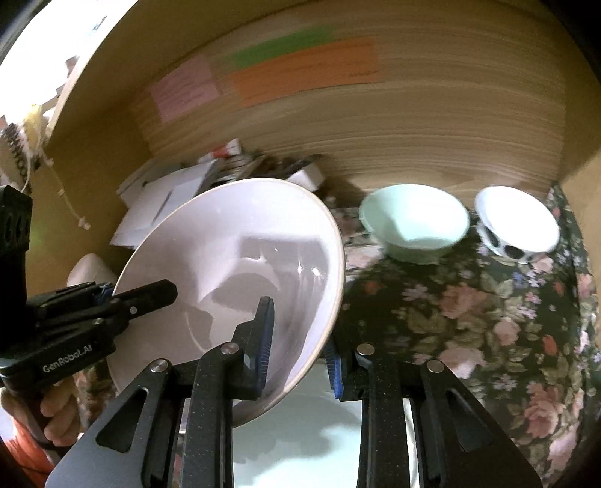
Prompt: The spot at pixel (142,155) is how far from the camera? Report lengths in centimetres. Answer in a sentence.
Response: The spot at pixel (142,155) lies at roughly 38.2 centimeters from the camera.

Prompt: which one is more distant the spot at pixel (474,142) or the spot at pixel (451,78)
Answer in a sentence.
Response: Of the spot at pixel (474,142) and the spot at pixel (451,78), the one sitting further away is the spot at pixel (474,142).

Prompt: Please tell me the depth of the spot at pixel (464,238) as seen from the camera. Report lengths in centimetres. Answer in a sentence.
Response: From where the picture was taken, the spot at pixel (464,238) is about 26.5 centimeters away.

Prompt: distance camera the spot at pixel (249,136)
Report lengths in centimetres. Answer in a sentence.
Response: In this image, the depth of the spot at pixel (249,136) is roughly 33.7 centimeters.

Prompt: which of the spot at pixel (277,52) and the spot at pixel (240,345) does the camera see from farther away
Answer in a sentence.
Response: Of the spot at pixel (277,52) and the spot at pixel (240,345), the more remote from the camera is the spot at pixel (277,52).

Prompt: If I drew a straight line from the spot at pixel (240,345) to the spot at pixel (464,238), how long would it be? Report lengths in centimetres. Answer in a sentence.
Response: From the spot at pixel (240,345) to the spot at pixel (464,238) it is 32.3 centimeters.

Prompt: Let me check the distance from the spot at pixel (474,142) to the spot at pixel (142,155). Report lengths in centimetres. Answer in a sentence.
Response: From the spot at pixel (474,142) to the spot at pixel (142,155) it is 59.4 centimeters.

